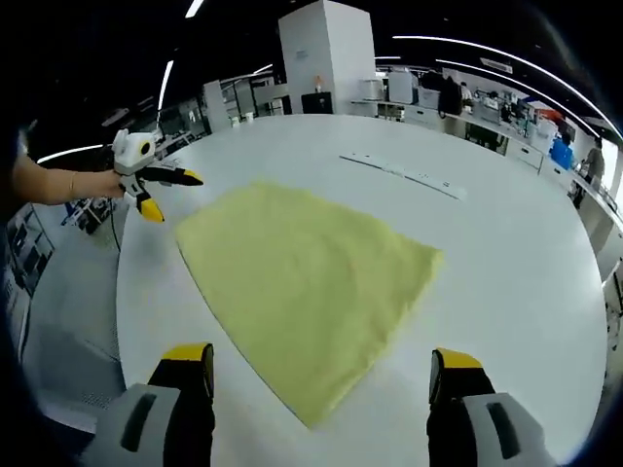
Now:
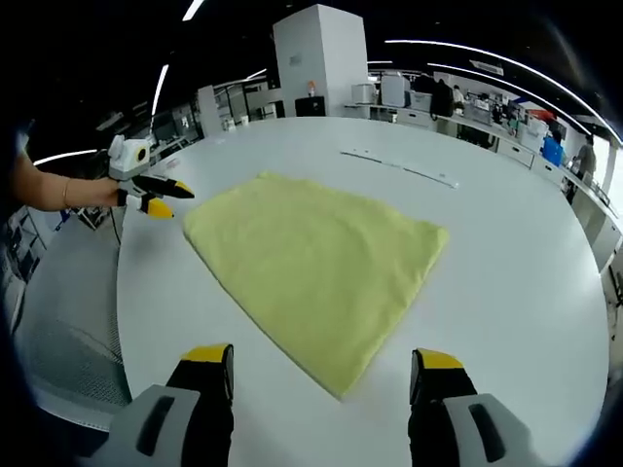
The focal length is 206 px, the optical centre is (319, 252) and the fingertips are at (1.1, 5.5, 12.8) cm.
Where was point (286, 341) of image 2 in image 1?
[263, 367]
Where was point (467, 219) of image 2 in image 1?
[468, 238]
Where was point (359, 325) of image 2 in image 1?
[338, 357]
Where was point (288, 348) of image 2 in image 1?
[264, 375]
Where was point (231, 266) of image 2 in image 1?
[216, 281]
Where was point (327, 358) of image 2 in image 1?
[301, 389]
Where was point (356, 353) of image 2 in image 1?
[330, 387]
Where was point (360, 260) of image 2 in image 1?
[346, 287]
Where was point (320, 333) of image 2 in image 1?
[298, 363]
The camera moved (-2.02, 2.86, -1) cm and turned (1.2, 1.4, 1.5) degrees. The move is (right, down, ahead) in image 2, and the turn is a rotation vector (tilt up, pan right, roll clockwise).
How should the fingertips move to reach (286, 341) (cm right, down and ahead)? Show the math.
Same point in image 1: (263, 367)
Lens distortion: too large to triangulate
Depth by eye ≈ 15.4 cm
Right of the camera ≈ -2.6 cm
Down from the camera ≈ 7.1 cm
Offset = (right, down, depth) - fingertips = (-2.6, 7.1, 15.4) - (1.1, 5.5, 12.8) = (-3.7, 1.6, 2.6) cm
Would the fingertips close on that exact spot? no
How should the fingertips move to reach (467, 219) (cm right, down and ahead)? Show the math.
Same point in image 1: (468, 238)
Lens distortion: too large to triangulate
Depth by eye ≈ 24.5 cm
Right of the camera ≈ 22.0 cm
Down from the camera ≈ -5.0 cm
Offset = (right, down, depth) - fingertips = (22.0, -5.0, 24.5) - (1.1, 5.5, 12.8) = (20.9, -10.5, 11.7) cm
Would the fingertips close on that exact spot? no
